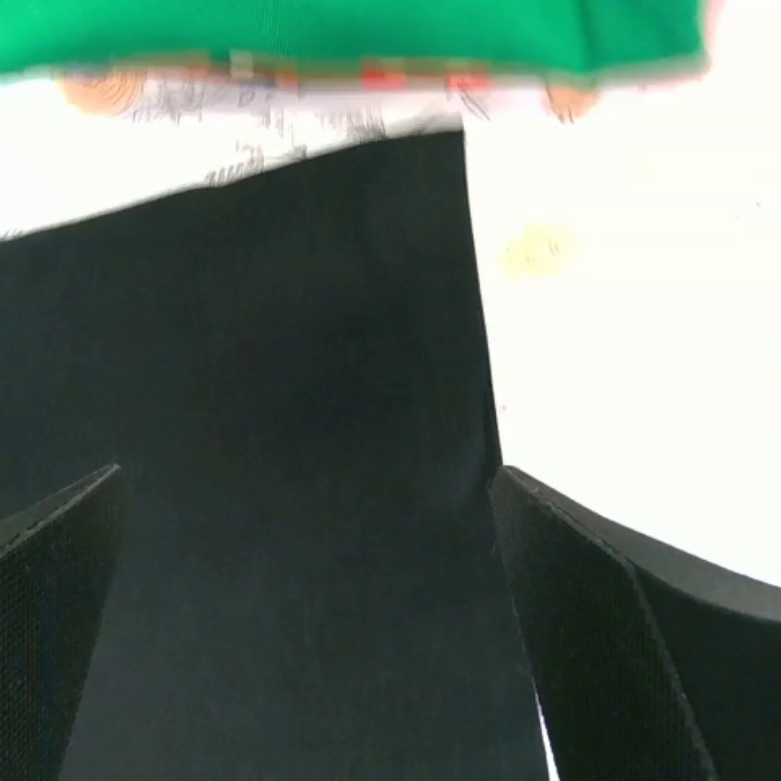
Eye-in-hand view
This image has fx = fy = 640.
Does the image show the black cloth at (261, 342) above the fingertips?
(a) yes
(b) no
(a)
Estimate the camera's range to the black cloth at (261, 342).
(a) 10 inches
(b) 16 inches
(a)
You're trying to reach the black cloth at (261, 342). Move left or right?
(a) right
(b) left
(b)
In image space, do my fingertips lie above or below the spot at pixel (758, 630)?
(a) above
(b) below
(a)
